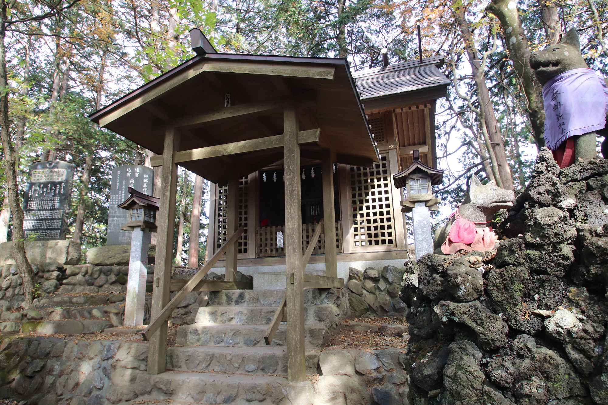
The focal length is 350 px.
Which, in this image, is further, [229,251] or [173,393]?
[229,251]

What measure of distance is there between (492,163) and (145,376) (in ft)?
34.0

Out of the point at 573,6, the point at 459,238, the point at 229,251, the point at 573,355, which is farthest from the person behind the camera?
the point at 573,6

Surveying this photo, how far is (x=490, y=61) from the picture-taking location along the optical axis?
14906mm

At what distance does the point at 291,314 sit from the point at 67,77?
54.3ft

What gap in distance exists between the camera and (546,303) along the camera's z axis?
2.53 m

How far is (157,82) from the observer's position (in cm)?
481

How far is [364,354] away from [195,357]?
2.22m

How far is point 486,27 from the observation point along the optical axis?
1280 cm

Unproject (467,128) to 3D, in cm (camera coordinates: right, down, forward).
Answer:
(733, -332, 1595)

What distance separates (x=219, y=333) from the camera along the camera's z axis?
506 cm

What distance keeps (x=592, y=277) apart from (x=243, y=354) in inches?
146

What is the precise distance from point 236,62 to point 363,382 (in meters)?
4.15

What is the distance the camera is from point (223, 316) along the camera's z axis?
547 centimetres

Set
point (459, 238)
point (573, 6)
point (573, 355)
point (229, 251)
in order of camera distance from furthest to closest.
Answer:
point (573, 6)
point (229, 251)
point (459, 238)
point (573, 355)

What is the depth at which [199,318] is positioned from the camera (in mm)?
5555

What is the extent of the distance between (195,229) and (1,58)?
27.1 feet

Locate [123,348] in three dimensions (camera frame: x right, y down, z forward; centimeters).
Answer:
(-256, 207, 503)

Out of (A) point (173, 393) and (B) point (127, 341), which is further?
(B) point (127, 341)

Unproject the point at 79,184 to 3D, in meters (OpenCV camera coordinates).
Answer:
(-8.92, -0.70, 14.09)

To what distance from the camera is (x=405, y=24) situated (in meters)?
13.4

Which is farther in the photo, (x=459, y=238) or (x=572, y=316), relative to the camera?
(x=459, y=238)

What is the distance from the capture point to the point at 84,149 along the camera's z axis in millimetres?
13203
